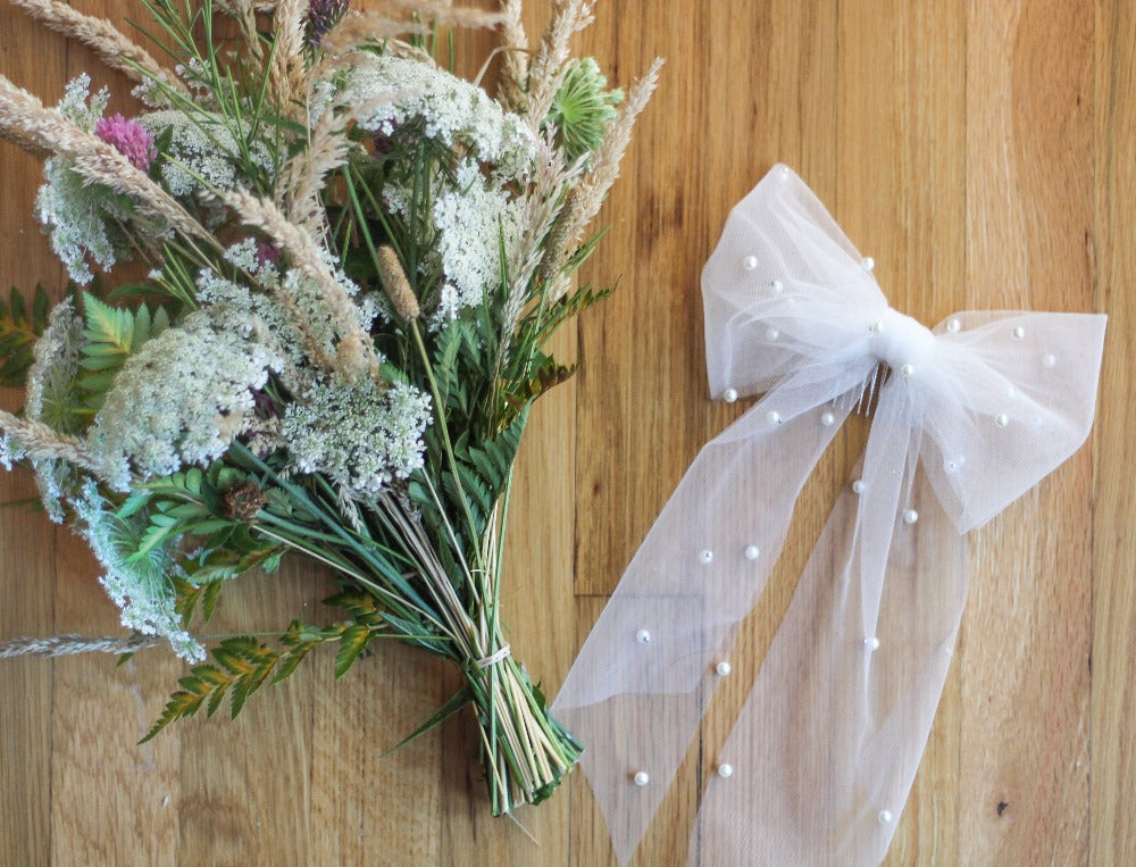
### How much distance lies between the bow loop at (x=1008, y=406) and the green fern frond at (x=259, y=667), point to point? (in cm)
Around 36.5 cm.

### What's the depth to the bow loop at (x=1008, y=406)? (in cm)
Around 60.3 cm.

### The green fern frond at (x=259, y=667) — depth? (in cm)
Around 54.2 cm.

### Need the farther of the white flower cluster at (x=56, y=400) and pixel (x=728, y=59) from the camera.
Pixel (x=728, y=59).

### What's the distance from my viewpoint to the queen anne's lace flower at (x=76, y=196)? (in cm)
Around 53.3 cm.

